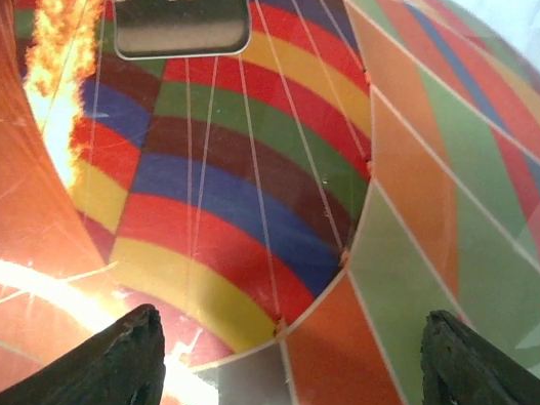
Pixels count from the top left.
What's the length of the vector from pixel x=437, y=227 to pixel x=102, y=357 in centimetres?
about 7.9 centimeters

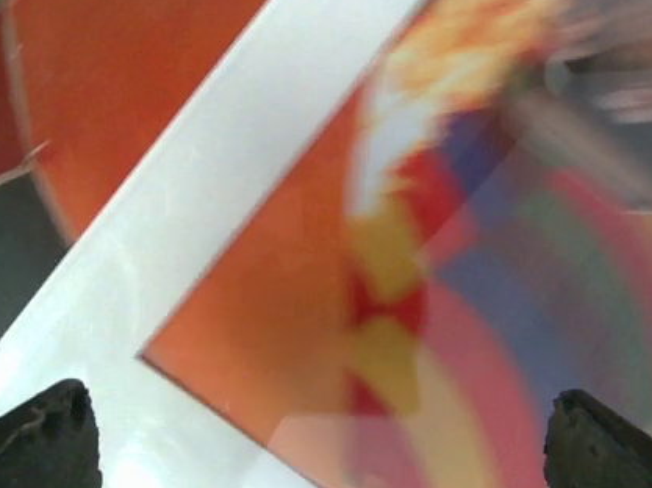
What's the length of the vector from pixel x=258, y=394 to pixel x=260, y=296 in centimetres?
about 2.4 centimeters

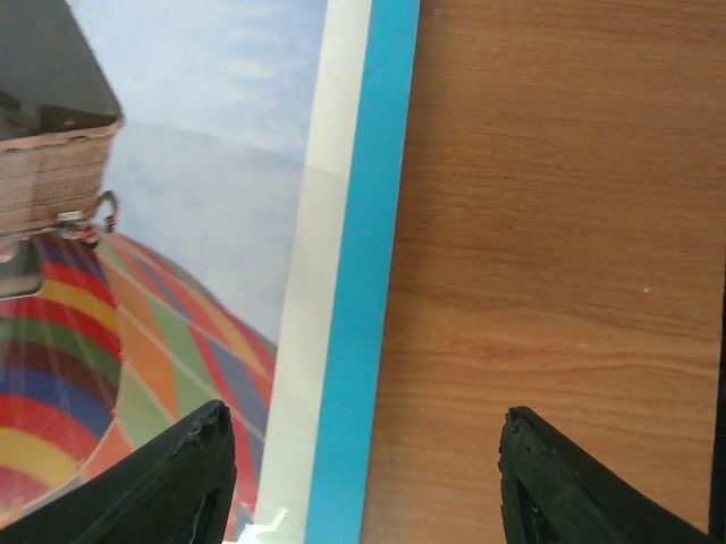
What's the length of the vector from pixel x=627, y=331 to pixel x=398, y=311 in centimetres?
about 9.5 centimeters

